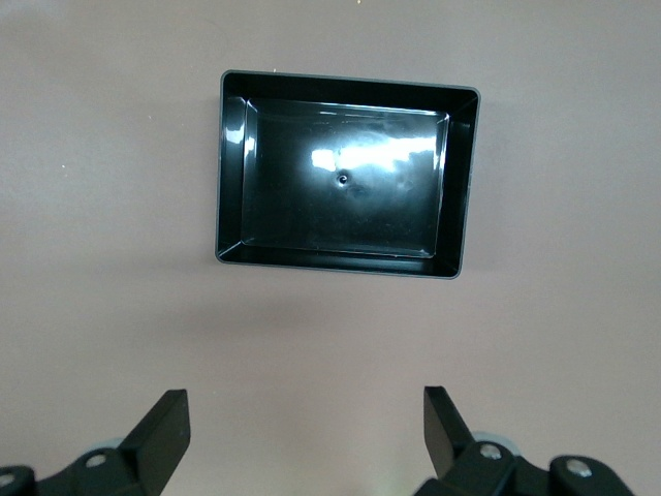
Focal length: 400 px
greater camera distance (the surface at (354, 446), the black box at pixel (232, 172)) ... the surface at (354, 446)
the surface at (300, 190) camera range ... 59.3 cm
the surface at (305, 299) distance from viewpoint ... 62.6 cm
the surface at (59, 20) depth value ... 57.1 cm
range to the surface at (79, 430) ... 66.4 cm
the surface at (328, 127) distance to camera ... 57.9 cm
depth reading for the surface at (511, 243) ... 60.8 cm
